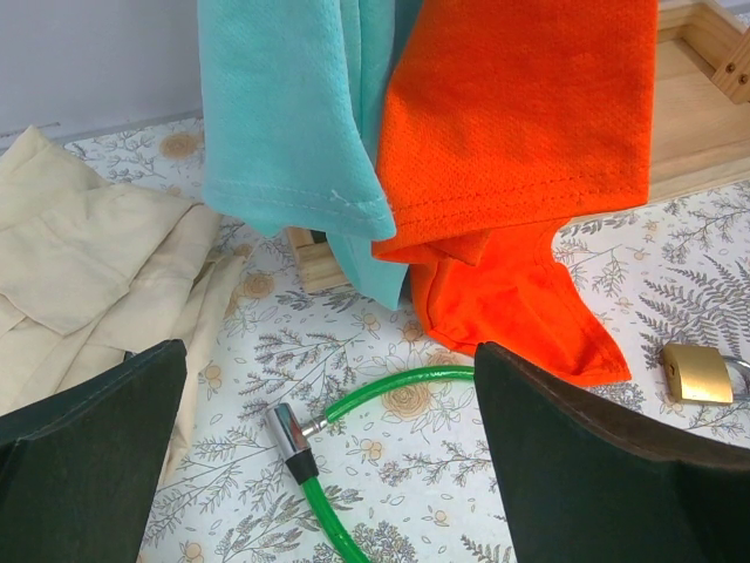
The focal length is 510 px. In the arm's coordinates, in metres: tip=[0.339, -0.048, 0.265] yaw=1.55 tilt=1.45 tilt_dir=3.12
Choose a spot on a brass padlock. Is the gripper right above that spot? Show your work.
Brass padlock: at (699, 381)
Where the gripper would land: (337, 504)
Error right in the picture ≈ 0.282 m
Error up in the picture ≈ 0.086 m
Picture right, in the arm's axes = (cos(yaw), sin(yaw)) = (cos(1.55), sin(1.55)) = (0.021, 1.000)
Picture up, in the arm's axes = (-sin(yaw), cos(yaw)) = (-1.000, 0.021)
Move = error right * picture right + error up * picture up = 0.282 * (0.021, 1.000) + 0.086 * (-1.000, 0.021) = (-0.080, 0.284) m
Goal = tip + move = (0.339, -0.048) + (-0.080, 0.284) = (0.259, 0.236) m
Length of the move = sqrt((-0.080)^2 + 0.284^2) = 0.295 m
Lined up (within 0.02 m)? 0.295 >= 0.02, so no
